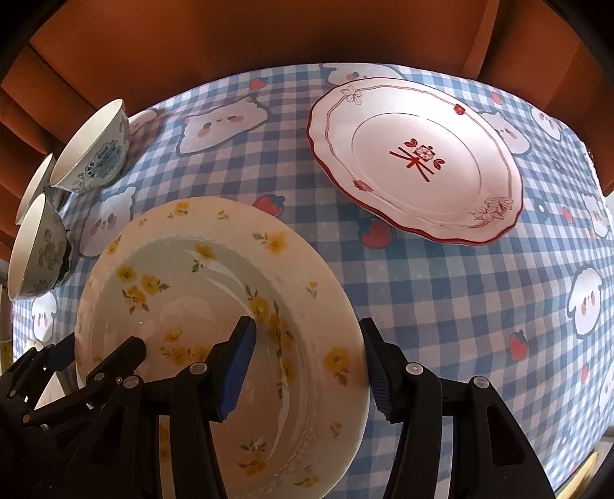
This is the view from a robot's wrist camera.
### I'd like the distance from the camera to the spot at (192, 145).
about 20.0cm

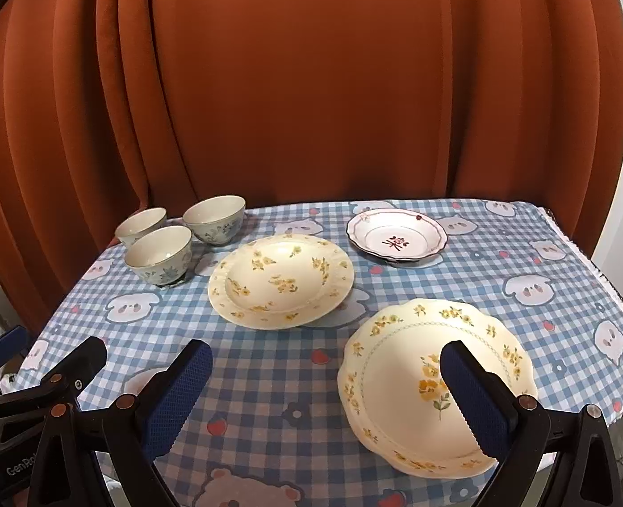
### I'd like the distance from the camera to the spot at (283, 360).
about 30.1cm

